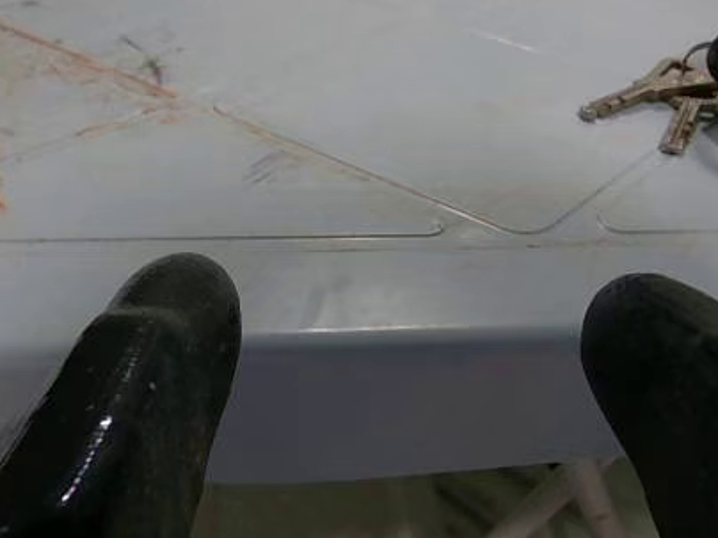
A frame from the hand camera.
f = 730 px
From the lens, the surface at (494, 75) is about 24.0 cm away.
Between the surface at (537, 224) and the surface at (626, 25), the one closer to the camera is the surface at (537, 224).
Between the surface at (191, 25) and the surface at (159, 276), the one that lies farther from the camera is the surface at (191, 25).
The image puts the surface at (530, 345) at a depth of 14.7 cm.
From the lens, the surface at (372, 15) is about 28.2 cm away.
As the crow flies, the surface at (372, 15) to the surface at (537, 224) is 14.6 cm.
